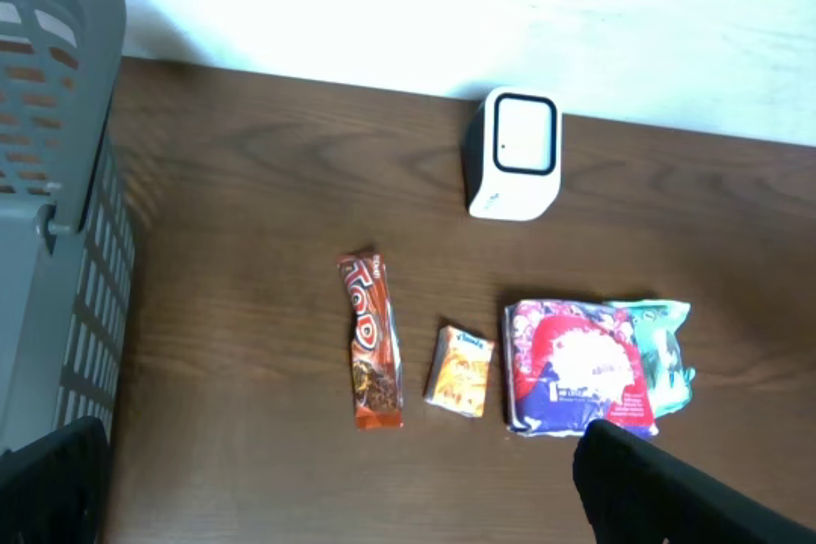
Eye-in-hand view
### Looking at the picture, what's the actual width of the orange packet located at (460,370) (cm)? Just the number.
5.2

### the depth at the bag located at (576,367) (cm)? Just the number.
44.6

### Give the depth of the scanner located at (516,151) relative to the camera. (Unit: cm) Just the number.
51.0

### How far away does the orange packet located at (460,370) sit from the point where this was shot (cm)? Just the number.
45.6

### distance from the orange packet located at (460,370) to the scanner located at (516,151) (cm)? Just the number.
23.5

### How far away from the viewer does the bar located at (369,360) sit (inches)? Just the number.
18.0

